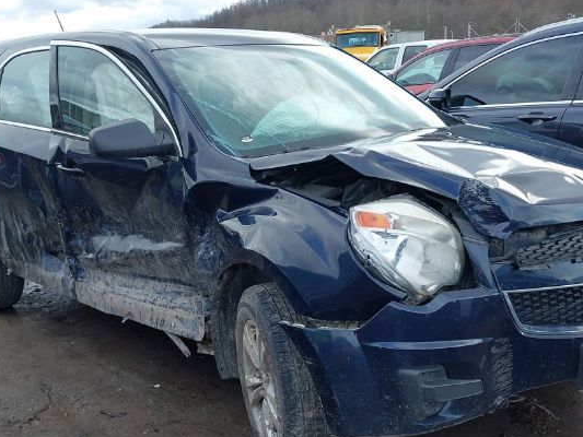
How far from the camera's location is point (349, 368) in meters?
2.54

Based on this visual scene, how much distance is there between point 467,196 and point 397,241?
0.30 meters

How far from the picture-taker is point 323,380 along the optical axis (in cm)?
262

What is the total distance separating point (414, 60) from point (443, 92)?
19.6 ft

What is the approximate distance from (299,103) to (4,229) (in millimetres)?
2319

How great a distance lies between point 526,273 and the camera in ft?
8.44

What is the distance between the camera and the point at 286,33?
455cm

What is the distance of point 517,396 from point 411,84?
31.1ft

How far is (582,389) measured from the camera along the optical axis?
102 inches

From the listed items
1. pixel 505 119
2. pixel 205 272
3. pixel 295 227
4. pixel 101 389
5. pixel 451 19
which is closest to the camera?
pixel 295 227

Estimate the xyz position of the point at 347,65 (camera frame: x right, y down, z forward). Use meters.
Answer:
(0.32, -0.88, 4.35)

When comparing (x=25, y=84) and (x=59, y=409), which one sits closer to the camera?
(x=59, y=409)

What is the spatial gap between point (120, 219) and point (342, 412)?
1747 mm

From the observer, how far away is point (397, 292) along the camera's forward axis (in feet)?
8.21

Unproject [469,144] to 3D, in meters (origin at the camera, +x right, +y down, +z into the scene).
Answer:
(0.75, -0.31, 3.20)

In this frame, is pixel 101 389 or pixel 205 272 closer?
pixel 205 272

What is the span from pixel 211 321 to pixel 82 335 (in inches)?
74.5

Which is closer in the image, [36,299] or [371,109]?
[371,109]

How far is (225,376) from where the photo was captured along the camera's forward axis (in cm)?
333

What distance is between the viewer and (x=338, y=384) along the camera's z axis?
2568mm

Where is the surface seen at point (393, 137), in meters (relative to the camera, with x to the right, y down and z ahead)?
(0.46, -0.37, 3.43)

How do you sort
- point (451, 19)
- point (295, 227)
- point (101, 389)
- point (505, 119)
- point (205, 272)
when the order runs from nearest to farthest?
1. point (295, 227)
2. point (205, 272)
3. point (101, 389)
4. point (505, 119)
5. point (451, 19)

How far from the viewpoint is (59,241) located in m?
4.31
